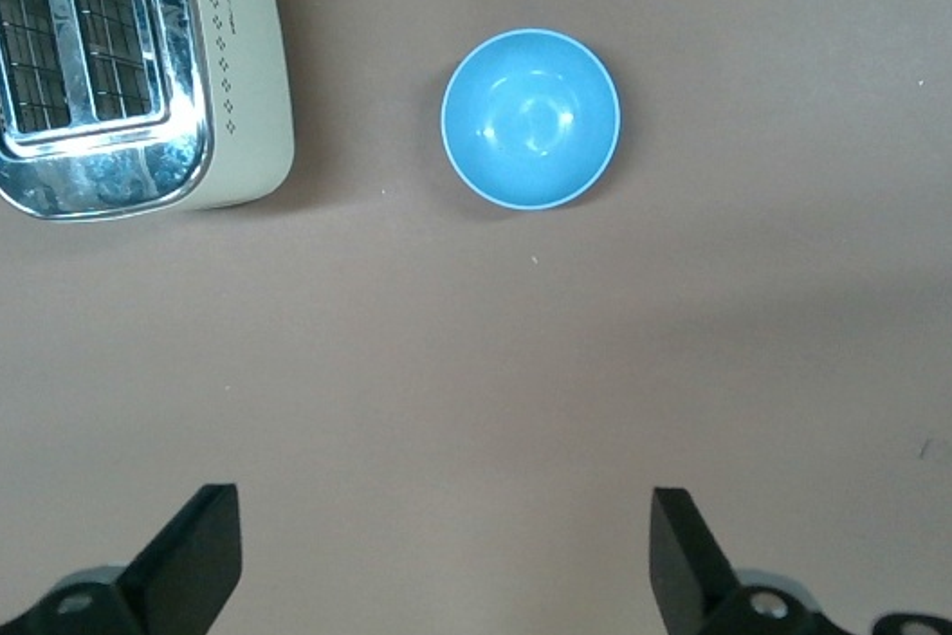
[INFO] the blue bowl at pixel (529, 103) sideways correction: 4.2cm right
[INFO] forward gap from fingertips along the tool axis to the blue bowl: 41.3cm
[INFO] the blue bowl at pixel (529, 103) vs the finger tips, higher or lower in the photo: higher
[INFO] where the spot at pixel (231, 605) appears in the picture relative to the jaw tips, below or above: below
